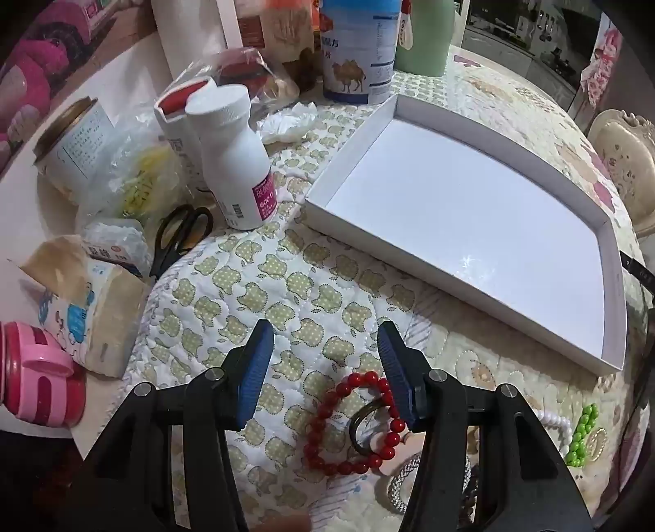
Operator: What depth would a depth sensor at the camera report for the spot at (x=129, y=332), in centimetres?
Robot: Around 16.0 cm.
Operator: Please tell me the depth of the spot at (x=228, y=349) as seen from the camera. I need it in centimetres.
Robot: Around 15.6 cm.
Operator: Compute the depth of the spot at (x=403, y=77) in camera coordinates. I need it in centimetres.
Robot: Around 33.5 cm.
